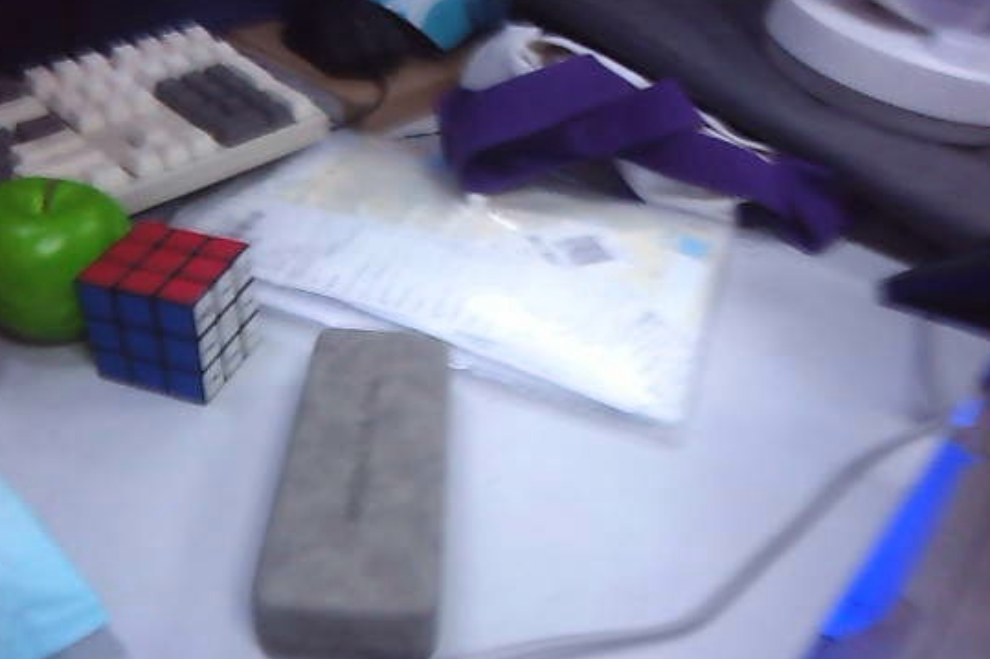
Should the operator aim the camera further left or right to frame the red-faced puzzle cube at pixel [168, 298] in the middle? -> Left.
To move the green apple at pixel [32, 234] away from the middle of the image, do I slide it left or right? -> Left.
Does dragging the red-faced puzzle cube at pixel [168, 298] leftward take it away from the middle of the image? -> Yes.
